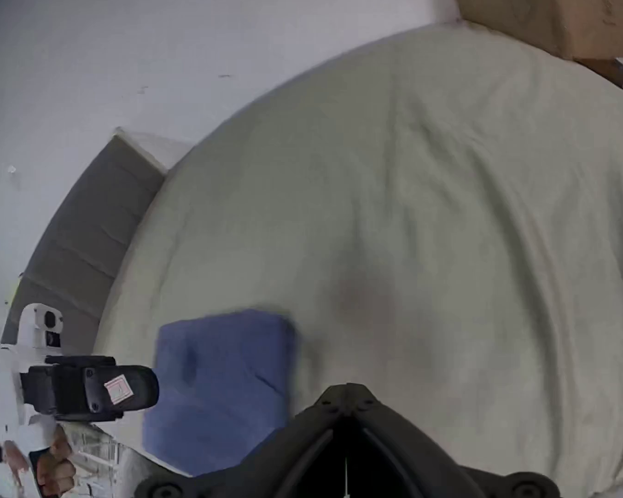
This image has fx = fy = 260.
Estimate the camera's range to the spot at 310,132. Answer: Approximately 18.7 inches.
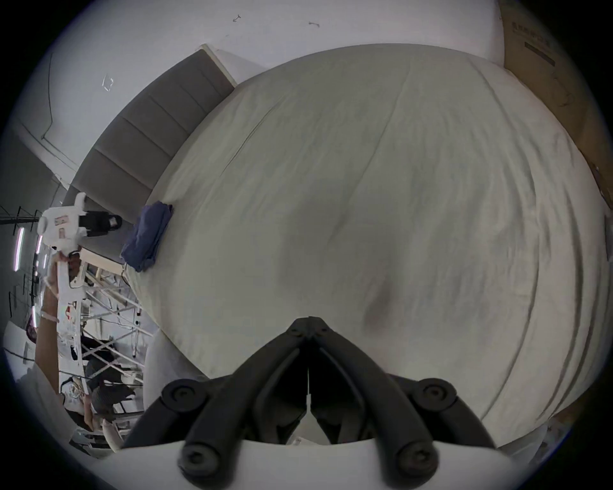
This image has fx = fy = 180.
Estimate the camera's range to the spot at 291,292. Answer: Approximately 6.7 inches.
